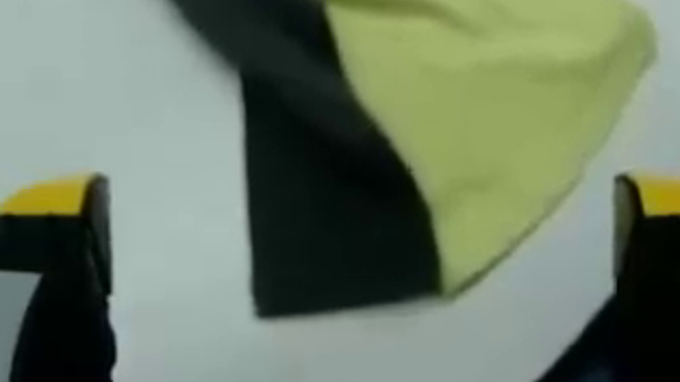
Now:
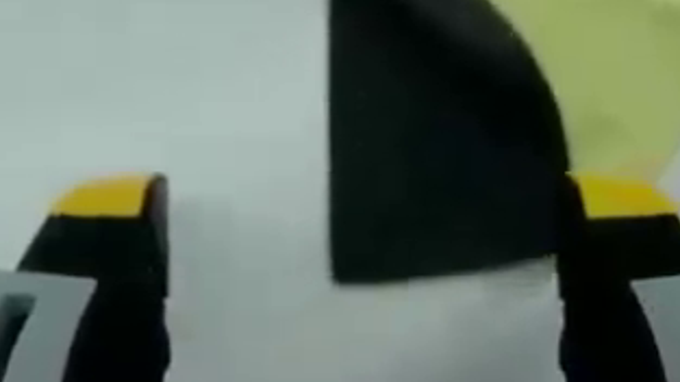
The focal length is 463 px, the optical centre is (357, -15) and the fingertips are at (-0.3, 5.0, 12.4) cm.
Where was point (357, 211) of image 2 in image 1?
[270, 270]
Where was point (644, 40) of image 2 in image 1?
[524, 99]
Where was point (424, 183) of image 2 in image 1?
[319, 247]
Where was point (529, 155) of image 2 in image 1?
[397, 220]
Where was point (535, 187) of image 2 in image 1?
[404, 244]
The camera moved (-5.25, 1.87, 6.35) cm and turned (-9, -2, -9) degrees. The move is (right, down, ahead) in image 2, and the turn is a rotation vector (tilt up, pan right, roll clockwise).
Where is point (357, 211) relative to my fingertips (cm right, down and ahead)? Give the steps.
Same point in image 1: (270, 270)
Lens distortion: too large to triangulate
Depth ~ 13.7 cm
Right of the camera ~ 0.0 cm
Down from the camera ~ 7.3 cm
Offset = (right, down, depth) - fingertips = (0.0, 7.3, 13.7) - (-0.3, 5.0, 12.4) = (0.3, 2.3, 1.3) cm
Between the fingers? no
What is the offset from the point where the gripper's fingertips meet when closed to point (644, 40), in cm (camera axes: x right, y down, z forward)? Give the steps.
Same point in image 1: (524, 99)
Lens distortion: too large to triangulate
Depth ~ 22.3 cm
Right of the camera ~ 16.1 cm
Down from the camera ~ 3.1 cm
Offset = (right, down, depth) - fingertips = (16.1, 3.1, 22.3) - (-0.3, 5.0, 12.4) = (16.4, -1.9, 9.9) cm
Between the fingers? no
